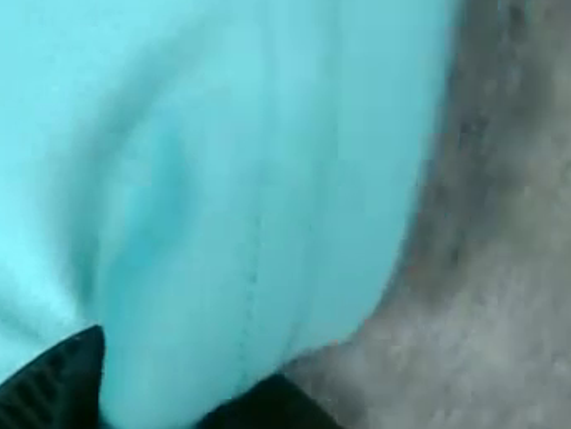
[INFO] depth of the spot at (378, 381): 13.6 cm
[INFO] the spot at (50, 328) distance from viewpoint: 13.0 cm
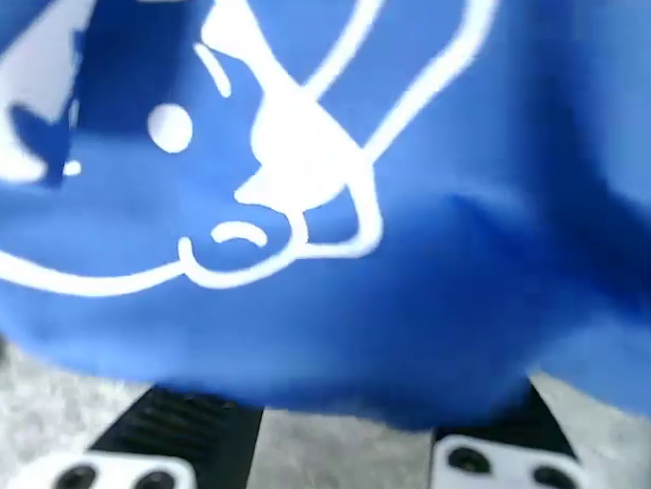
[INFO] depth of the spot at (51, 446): 14.0 cm
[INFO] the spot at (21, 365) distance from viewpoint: 12.9 cm
